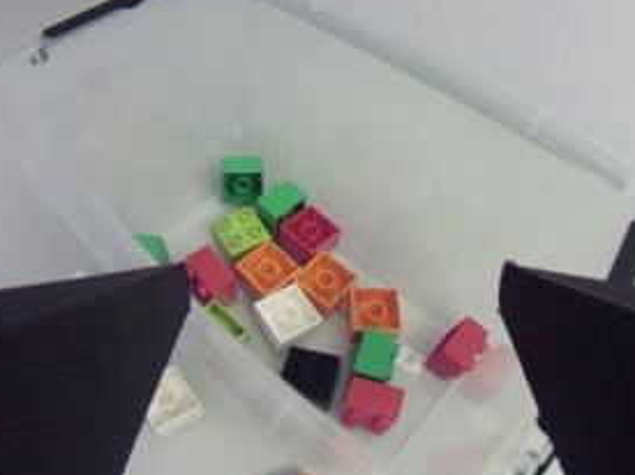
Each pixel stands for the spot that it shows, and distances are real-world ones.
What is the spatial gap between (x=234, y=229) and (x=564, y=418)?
30.4 cm

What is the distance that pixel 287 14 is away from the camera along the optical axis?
297 mm

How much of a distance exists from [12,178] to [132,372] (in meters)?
0.39

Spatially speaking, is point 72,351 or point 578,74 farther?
point 578,74

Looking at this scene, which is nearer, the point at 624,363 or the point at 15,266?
the point at 624,363

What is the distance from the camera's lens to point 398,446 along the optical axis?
0.31 meters

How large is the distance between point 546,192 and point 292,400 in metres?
0.17

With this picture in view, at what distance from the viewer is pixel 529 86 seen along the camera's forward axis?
1.509 feet

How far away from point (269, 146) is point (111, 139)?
11.8 cm

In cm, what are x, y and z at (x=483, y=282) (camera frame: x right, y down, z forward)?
(10.1, 3.0, 31.3)

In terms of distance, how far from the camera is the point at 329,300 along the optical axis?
0.35 metres

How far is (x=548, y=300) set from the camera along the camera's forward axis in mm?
87

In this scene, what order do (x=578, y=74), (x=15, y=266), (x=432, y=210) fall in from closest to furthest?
(x=432, y=210)
(x=15, y=266)
(x=578, y=74)

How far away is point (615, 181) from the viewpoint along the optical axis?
0.22m

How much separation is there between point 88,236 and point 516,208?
0.21 metres

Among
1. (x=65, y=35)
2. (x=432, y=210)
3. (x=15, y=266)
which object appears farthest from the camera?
(x=15, y=266)

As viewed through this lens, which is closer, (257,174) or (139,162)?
(139,162)

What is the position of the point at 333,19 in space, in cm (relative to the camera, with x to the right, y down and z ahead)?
(0.8, -12.3, 27.9)

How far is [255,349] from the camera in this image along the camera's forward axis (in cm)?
33.4

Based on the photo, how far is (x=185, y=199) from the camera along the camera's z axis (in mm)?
387

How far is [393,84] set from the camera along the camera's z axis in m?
0.28

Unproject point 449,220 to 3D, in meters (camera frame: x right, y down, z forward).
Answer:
(0.078, -0.009, 0.304)

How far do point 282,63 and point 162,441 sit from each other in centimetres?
25.0
